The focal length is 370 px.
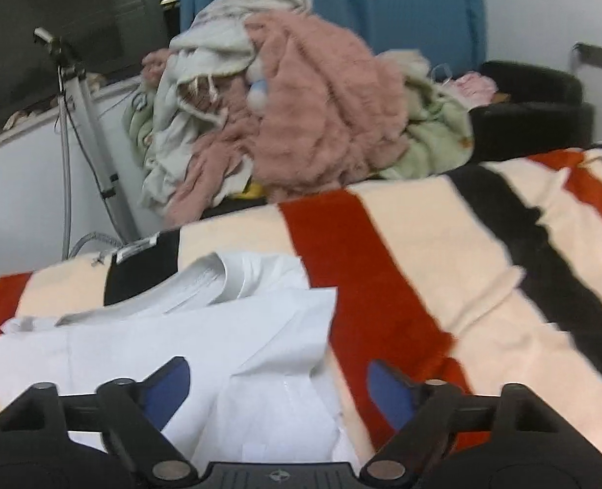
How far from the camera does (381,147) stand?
927 millimetres

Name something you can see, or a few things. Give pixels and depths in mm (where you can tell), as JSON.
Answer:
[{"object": "white shirt", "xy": [159, 341]}, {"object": "striped blanket", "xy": [497, 248], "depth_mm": 295}, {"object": "black armchair", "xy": [531, 111], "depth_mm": 861}]

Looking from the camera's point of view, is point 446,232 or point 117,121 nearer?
point 446,232

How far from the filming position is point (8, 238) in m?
1.200

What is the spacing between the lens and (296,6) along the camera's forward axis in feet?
2.953

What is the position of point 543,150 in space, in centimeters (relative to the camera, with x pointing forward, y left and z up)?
(89.9, -73.0, 29.7)

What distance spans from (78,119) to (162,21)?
58.5cm

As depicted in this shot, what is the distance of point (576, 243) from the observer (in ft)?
0.957

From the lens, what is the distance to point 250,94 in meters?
0.828

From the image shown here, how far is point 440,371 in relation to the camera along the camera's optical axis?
0.657ft

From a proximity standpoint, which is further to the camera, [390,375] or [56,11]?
[56,11]

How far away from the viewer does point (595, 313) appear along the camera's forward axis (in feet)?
0.736

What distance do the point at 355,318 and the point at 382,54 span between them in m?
1.296

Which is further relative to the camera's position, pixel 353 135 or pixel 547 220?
pixel 353 135

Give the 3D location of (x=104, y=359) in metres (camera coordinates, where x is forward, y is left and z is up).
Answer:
(0.193, 0.121, -0.069)

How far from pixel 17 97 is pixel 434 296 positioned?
1.672 m

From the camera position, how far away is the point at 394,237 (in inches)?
12.62

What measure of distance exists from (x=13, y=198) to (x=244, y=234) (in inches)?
55.55
